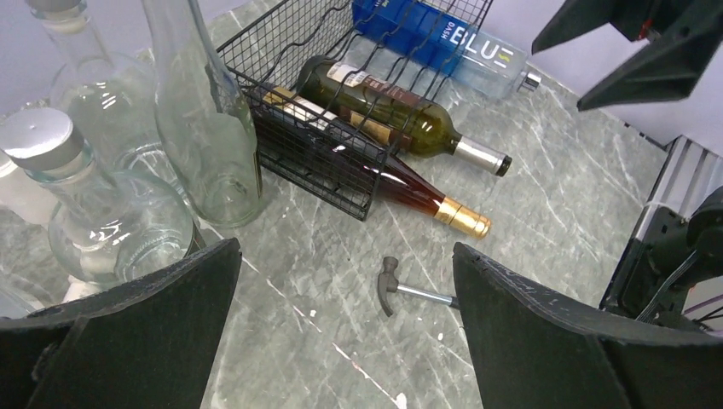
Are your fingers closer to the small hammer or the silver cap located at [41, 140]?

The silver cap is nearest.

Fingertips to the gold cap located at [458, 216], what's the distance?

30.0 cm from the fingertips.

